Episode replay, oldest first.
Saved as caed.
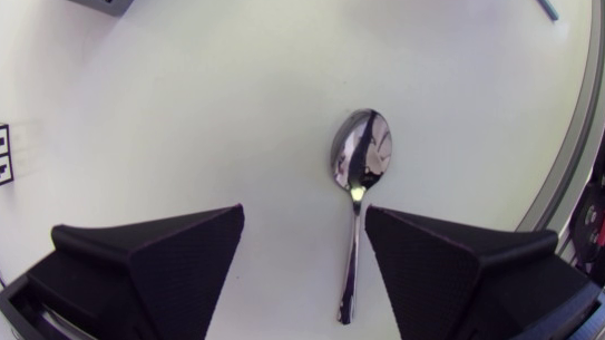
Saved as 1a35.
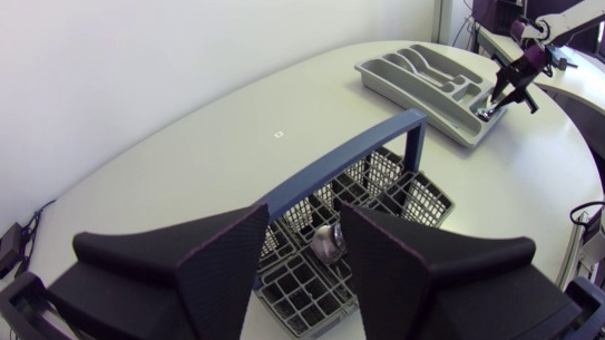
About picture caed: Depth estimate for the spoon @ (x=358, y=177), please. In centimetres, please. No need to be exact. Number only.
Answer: 12
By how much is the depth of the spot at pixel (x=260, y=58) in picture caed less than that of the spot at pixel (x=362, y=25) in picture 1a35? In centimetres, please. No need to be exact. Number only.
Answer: 73
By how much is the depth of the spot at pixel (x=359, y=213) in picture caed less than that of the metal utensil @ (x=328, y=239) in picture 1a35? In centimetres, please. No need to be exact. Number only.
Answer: 8
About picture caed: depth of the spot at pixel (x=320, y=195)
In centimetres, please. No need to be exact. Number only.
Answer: 13
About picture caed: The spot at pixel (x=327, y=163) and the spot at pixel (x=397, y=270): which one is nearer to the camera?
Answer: spot at pixel (x=397, y=270)
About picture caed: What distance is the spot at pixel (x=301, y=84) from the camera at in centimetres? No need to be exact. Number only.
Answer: 11
